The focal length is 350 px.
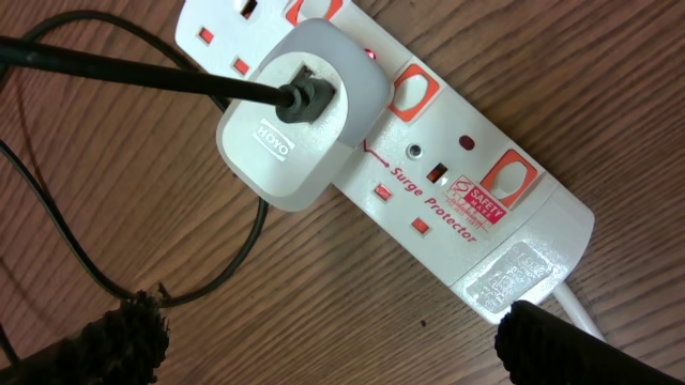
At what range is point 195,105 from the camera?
19.6 cm

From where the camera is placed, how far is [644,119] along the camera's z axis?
148mm

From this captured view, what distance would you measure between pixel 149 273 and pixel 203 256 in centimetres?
4.7

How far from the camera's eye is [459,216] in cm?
14.9

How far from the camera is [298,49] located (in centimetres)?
11.8

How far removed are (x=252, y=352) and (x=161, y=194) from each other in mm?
117

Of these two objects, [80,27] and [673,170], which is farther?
[80,27]

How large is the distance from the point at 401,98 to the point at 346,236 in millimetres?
83

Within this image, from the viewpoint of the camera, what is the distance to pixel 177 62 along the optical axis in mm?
192

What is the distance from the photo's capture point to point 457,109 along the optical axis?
5.66 inches

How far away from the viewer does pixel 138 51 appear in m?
0.198

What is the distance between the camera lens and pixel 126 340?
7.7cm

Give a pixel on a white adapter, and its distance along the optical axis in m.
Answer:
(244,141), 0.129 m

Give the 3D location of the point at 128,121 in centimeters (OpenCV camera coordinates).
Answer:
(-12.8, -4.2, 20.9)

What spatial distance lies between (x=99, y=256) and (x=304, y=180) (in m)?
0.197

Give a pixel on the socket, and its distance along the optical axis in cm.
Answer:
[450,182], 14.7 cm

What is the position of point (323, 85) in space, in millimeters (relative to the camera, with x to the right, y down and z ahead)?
(-5, -34, 111)
